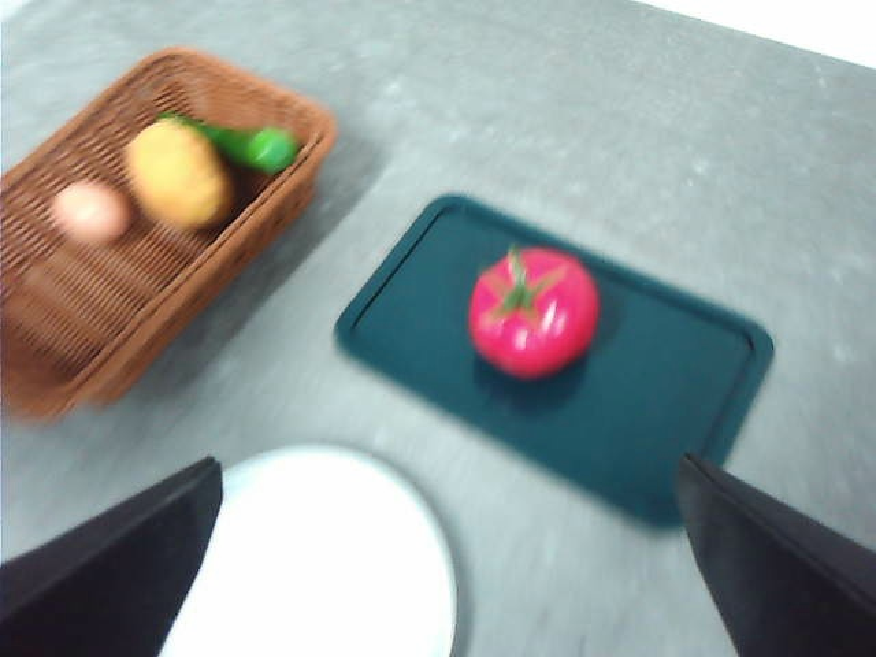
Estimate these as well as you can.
tool tip to the tray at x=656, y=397:
303mm
the plate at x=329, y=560 side-to-side offset from the fingertips:
Left: 72mm
L/R of the tomato w.r.t. gripper:
Right
gripper approach offset of the tomato:
233mm
